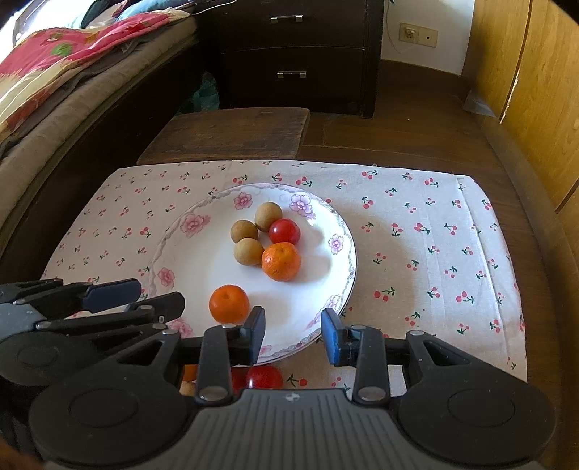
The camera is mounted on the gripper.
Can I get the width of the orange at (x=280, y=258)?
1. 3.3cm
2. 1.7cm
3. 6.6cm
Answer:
1. 3.3cm
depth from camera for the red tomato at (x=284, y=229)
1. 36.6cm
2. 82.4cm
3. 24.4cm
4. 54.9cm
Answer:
3. 24.4cm
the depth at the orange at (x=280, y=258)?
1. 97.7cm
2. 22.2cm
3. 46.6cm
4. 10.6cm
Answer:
2. 22.2cm
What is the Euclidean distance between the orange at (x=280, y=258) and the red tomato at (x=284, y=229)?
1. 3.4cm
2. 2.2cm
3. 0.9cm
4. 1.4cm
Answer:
1. 3.4cm
